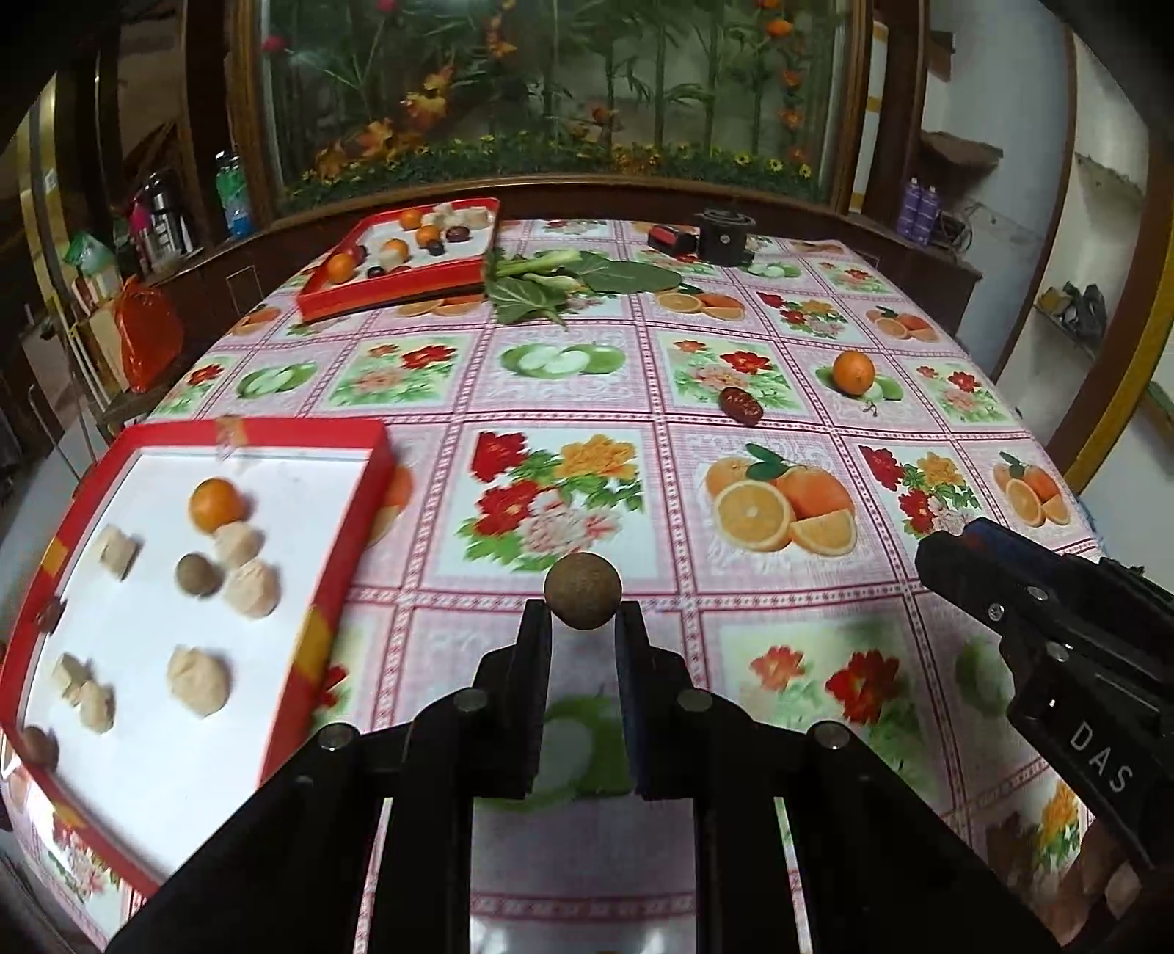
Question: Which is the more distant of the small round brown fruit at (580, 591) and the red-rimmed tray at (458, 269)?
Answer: red-rimmed tray

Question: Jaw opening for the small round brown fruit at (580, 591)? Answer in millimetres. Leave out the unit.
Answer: 21

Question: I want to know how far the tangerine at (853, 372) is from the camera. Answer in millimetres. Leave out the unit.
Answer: 282

